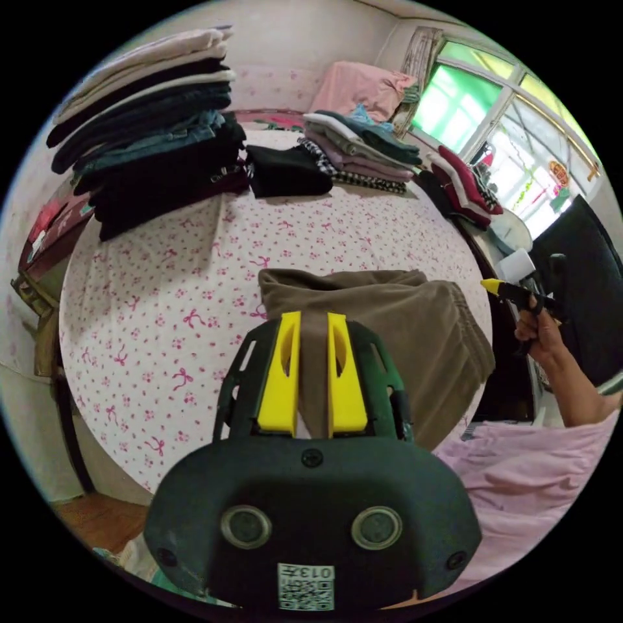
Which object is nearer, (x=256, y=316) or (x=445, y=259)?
(x=256, y=316)

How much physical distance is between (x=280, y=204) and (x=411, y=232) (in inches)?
17.87

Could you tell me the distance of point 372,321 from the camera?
294 millimetres

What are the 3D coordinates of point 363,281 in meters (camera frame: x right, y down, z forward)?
(0.101, -0.071, 0.357)

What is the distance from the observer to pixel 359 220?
0.496m

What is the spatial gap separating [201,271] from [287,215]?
259 millimetres

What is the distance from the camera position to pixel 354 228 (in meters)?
0.475

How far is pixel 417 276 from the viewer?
1.288 feet

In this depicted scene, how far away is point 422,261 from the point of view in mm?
503

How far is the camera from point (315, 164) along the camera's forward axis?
1.654 feet

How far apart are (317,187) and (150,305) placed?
21.11 inches

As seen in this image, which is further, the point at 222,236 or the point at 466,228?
the point at 466,228

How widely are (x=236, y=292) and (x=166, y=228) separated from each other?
0.941 feet

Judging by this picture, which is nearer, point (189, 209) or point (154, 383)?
point (154, 383)

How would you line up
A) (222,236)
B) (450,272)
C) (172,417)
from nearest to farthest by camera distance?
(172,417) < (222,236) < (450,272)

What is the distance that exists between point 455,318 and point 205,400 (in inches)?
19.64

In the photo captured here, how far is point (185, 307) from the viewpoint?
11.43 inches

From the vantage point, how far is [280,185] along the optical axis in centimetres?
43.4

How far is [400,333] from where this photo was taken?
0.962ft

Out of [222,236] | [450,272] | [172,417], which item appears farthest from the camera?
[450,272]

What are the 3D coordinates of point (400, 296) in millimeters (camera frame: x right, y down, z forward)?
(167, -39, 325)

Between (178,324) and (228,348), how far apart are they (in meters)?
0.107

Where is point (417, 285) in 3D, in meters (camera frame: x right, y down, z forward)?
(0.242, -0.072, 0.381)
